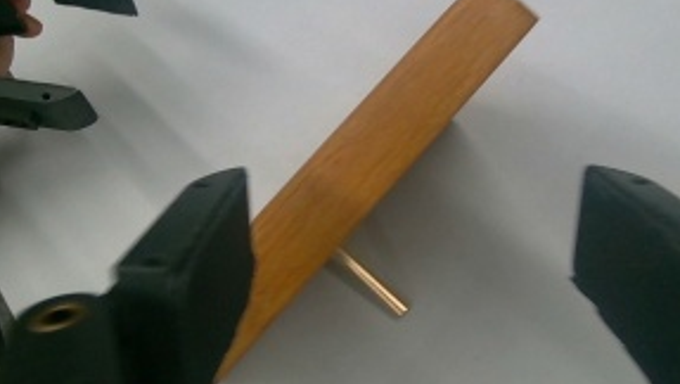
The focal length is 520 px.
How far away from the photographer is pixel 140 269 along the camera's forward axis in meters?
0.07

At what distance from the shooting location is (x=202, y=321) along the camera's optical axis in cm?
7.3

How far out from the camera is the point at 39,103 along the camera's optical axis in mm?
208

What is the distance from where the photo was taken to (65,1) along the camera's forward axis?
0.25 meters

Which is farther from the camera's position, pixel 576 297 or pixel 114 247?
pixel 114 247

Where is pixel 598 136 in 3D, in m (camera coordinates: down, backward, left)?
(-0.025, -0.221, -0.115)

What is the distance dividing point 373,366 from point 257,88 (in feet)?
0.53

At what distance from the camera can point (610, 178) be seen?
0.09m

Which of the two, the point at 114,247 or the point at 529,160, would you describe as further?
the point at 114,247

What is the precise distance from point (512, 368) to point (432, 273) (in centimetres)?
4.9

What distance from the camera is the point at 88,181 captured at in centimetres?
31.2

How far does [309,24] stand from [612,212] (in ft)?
0.81

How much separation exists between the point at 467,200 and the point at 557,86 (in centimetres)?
7.0

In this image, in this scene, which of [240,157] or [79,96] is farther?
[240,157]

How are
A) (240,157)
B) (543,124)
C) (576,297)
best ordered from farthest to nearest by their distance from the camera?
(240,157), (543,124), (576,297)

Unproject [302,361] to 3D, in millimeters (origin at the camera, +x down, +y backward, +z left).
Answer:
(74, -230, 16)

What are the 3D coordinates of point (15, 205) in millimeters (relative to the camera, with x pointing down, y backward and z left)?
(7, -325, 198)

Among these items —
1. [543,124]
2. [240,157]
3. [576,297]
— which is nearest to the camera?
[576,297]

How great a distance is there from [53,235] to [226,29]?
0.16 metres

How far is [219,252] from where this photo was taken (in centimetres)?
7.9

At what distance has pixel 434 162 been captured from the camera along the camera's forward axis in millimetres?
242

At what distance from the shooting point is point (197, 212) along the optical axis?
0.268ft

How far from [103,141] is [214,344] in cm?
27.7
